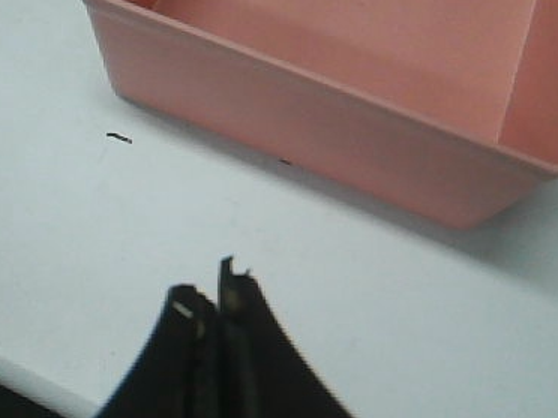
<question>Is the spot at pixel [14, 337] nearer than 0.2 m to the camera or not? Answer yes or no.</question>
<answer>no</answer>
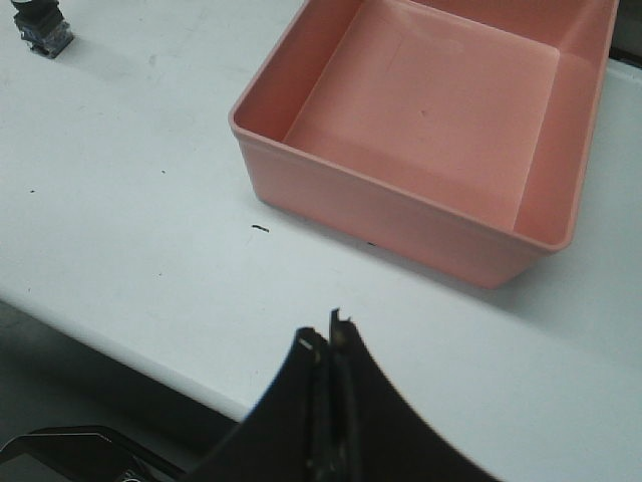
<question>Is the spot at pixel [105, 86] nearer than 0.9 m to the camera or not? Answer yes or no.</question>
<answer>yes</answer>
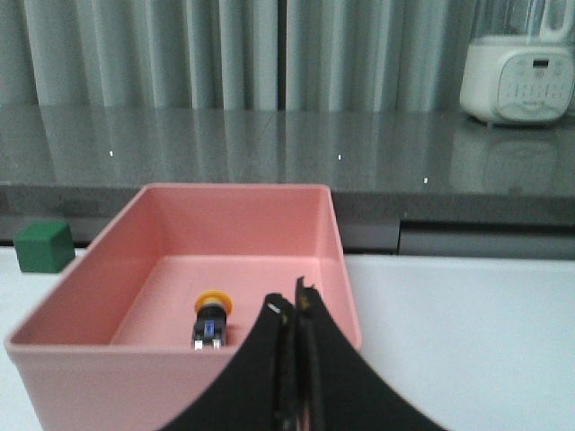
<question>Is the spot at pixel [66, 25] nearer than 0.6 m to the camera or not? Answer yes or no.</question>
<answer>no</answer>
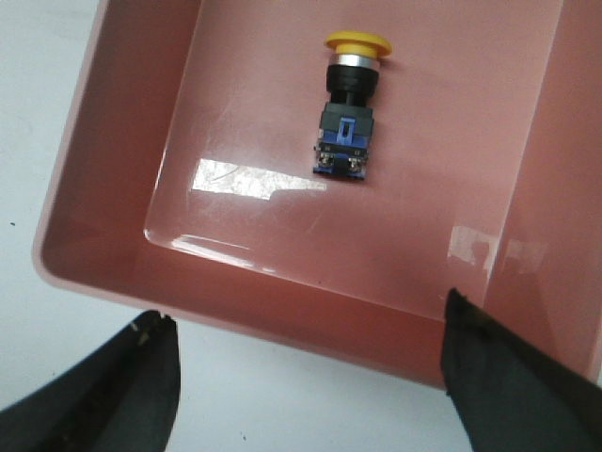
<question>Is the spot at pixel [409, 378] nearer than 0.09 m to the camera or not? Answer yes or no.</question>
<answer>no</answer>
